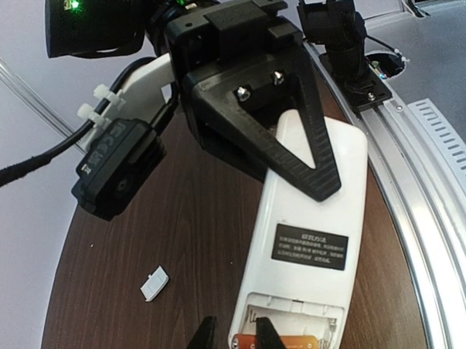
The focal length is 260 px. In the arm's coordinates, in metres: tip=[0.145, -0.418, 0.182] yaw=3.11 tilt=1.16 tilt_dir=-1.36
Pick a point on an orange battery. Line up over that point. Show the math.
Orange battery: at (298, 345)
Going straight down, the gripper lands at: (252, 331)
Error right in the picture: about 0.015 m
Error up in the picture: about -0.008 m
Picture right, in the arm's axes = (cos(yaw), sin(yaw)) = (cos(3.11), sin(3.11)) = (-1.000, 0.032)
Picture up, in the arm's axes = (-sin(yaw), cos(yaw)) = (-0.032, -1.000)
Move = error right * picture right + error up * picture up = 0.015 * (-1.000, 0.032) + (-0.008) * (-0.032, -1.000) = (-0.015, 0.008) m
Target = tip + move = (0.145, -0.418) + (-0.015, 0.008) = (0.130, -0.410) m
Distance to move = sqrt((-0.015)^2 + 0.008^2) = 0.017 m
Lined up before the move (within 0.02 m)? 0.017 < 0.02, so yes
